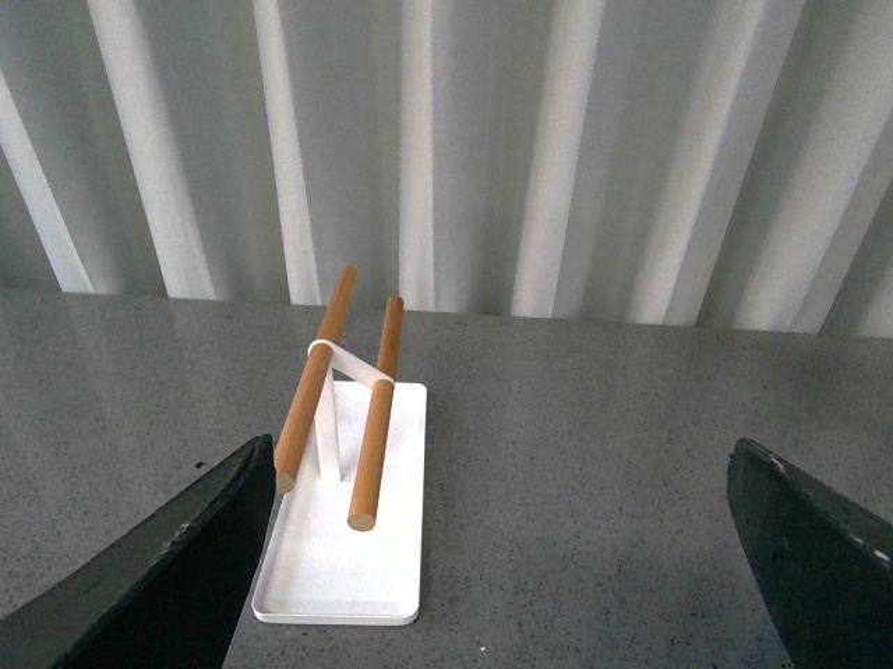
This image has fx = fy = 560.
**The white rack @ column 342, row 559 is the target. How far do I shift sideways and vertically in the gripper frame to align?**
8.2 cm left / 25.8 cm down

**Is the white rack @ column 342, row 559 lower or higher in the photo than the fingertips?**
lower

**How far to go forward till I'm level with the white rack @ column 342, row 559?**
18.5 cm

